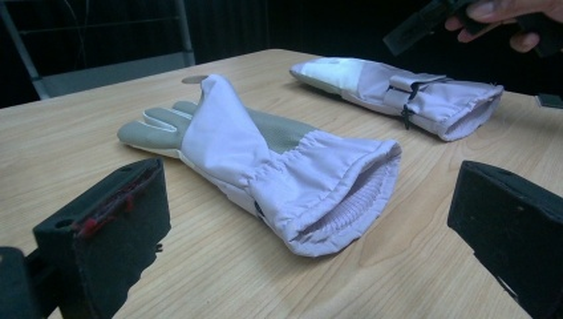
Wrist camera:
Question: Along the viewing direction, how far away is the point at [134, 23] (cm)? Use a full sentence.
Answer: The point at [134, 23] appears at a camera distance of 141.9 cm.

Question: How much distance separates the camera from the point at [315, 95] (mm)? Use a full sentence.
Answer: The distance from the camera to the point at [315, 95] is 391 mm.

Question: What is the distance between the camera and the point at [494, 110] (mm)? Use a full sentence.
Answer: The z-distance from the camera to the point at [494, 110] is 324 mm.

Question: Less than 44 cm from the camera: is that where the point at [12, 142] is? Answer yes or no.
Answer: Yes.

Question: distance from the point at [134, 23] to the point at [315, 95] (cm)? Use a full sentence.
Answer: The Euclidean distance from the point at [134, 23] to the point at [315, 95] measures 141.5 cm.

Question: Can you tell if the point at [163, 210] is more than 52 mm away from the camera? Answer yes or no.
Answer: Yes.

